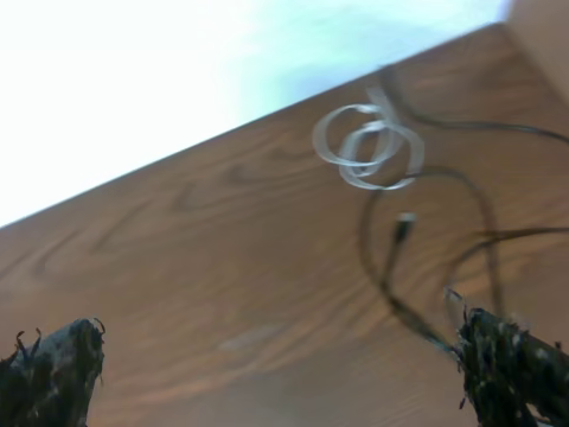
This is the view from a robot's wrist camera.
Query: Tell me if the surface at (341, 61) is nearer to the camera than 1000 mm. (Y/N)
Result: Y
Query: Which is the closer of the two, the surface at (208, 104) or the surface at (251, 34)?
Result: The surface at (251, 34), it seems.
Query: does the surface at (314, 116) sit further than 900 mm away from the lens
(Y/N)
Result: N
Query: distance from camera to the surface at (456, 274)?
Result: Around 471 mm.
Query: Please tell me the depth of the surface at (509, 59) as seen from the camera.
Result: Depth: 573 mm.
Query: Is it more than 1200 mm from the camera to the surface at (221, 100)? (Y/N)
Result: N
